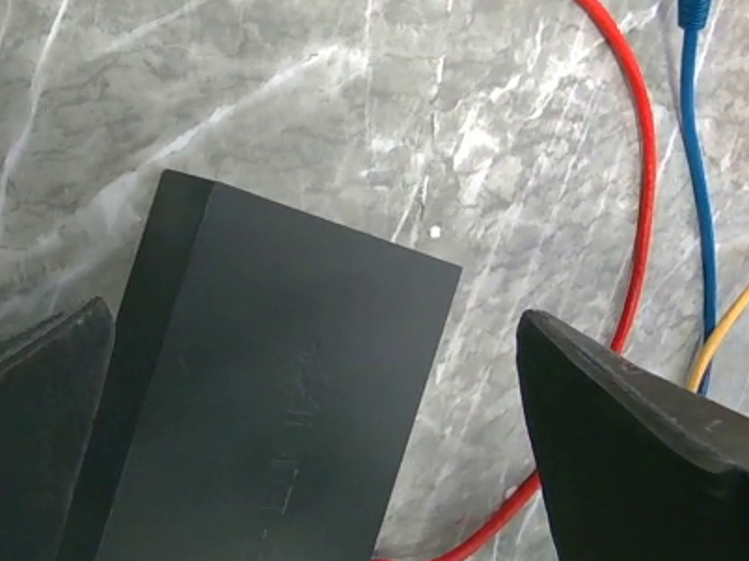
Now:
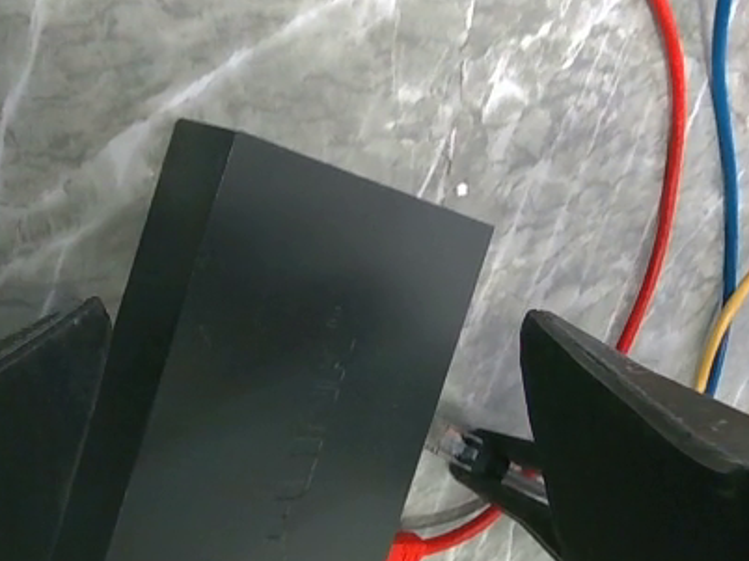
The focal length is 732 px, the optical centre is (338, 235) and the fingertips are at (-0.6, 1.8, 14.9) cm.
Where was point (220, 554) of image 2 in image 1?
out of view
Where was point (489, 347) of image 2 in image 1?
[466, 382]
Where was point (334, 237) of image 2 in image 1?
[307, 277]
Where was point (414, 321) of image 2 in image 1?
[387, 356]
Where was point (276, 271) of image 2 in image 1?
[252, 308]
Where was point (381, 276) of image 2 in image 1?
[352, 314]
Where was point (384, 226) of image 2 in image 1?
[357, 267]
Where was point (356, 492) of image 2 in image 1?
[329, 523]
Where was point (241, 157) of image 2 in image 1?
[220, 204]
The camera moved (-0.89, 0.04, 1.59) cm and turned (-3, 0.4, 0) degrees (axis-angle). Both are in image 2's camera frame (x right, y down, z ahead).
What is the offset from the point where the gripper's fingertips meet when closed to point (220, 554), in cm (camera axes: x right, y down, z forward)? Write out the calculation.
In image 1: out of view, so can't triangulate
Depth ≈ 17.8 cm
Right of the camera = (x − centre x) × depth ÷ focal length = (220 − 338) × 17.8 ÷ 732 = -2.9 cm
Down from the camera = (y − centre y) × depth ÷ focal length = (554 − 235) × 17.8 ÷ 732 = 7.8 cm
From the fingertips = (right, down, depth) − fingertips = (-2.9, 7.8, 17.8) − (-0.6, 1.8, 14.9) = (-2.3, 6.0, 2.9) cm
Between the fingers? no
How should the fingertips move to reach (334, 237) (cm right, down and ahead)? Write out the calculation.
In image 1: (307, 277)
Lens distortion: small
With the camera's turn undone = (307, 277) rotated by (3, -0.4, 0) degrees = (302, 239)
Shift in x = 302 − 334 = -32 px
Pixels from centre = 302 − 338 = -36 px
Depth = (focal length × move right − pixels from centre × move ahead) ÷ shift = (732 × (-0.89) − (-36) × 1.59) ÷ (-32) = (-651.48 − (-57.24)) ÷ (-32) = -594.24 ÷ (-32) = 18.6 cm
Right of the camera = (x − centre x) × depth ÷ focal length = (334 − 338) × 18.6 ÷ 732 = -0.1 cm
Down from the camera = (y − centre y) × depth ÷ focal length = (237 − 235) × 18.6 ÷ 732 = 0.1 cm
From the fingertips = (right, down, depth) − fingertips = (-0.1, 0.1, 18.6) − (-0.6, 1.8, 14.9) = (0.5, -1.7, 3.7) cm
Between the fingers? no
